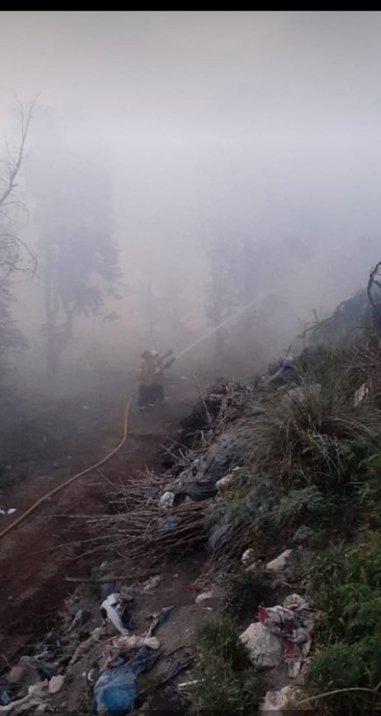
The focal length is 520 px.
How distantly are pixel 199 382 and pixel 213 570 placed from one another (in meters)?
12.9

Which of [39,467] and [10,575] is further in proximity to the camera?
[39,467]

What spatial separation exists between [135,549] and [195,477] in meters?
1.15

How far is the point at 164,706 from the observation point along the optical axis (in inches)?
117

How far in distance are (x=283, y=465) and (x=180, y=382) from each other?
12512mm

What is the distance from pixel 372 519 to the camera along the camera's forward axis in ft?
12.5

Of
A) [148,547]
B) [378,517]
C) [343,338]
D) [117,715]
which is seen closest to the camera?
[117,715]

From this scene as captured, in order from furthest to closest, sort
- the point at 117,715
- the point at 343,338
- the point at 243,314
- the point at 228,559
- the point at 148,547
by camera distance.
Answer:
the point at 243,314 > the point at 343,338 > the point at 148,547 > the point at 228,559 > the point at 117,715

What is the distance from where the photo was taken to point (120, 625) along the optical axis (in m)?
4.29

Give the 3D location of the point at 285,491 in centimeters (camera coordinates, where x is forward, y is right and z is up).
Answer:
(454, 83, -116)

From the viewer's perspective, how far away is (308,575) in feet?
11.2

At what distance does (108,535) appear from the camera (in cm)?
586

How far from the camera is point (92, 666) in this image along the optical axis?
3.74 metres

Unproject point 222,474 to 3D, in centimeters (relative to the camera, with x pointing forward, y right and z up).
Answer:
(596, 37, -134)

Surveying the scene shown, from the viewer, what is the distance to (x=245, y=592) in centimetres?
364

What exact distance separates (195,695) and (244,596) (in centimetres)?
98

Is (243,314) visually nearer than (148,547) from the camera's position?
No

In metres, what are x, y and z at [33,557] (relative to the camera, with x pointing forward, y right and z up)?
(6.26, -1.89, -2.41)

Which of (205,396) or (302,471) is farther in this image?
(205,396)

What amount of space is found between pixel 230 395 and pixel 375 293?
4.89 m

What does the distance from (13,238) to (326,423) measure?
1001cm

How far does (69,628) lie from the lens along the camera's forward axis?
4.77 m

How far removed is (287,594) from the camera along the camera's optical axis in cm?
361
